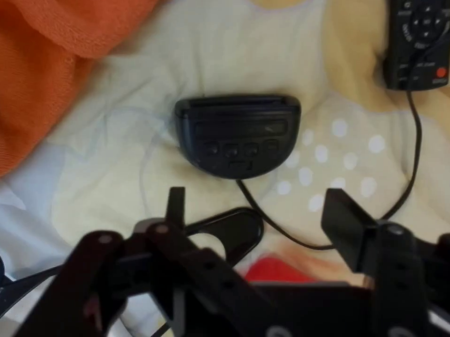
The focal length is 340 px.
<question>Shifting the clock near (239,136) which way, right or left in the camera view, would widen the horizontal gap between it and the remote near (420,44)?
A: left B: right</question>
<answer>A: left</answer>
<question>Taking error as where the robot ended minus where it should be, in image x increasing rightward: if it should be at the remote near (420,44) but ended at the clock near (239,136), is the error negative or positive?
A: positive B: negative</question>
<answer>B: negative</answer>
